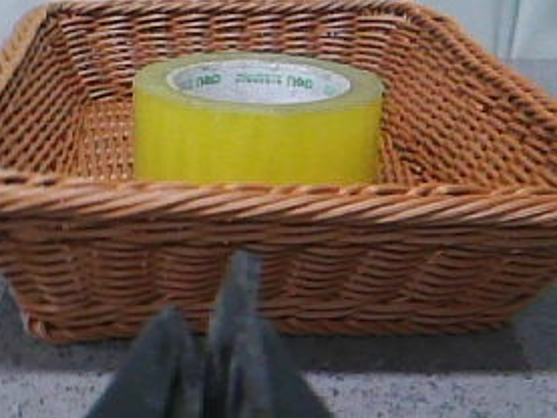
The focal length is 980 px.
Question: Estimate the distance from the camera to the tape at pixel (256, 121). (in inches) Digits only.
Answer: 15.2

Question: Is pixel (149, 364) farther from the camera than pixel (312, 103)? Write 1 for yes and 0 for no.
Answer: 0

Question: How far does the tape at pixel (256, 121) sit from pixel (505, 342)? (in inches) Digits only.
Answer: 4.9

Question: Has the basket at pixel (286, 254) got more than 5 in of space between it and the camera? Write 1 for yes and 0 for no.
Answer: 1

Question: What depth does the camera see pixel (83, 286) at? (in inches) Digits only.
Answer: 12.4

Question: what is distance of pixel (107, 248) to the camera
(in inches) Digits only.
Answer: 11.9

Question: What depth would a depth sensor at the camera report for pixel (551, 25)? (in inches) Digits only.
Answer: 31.7

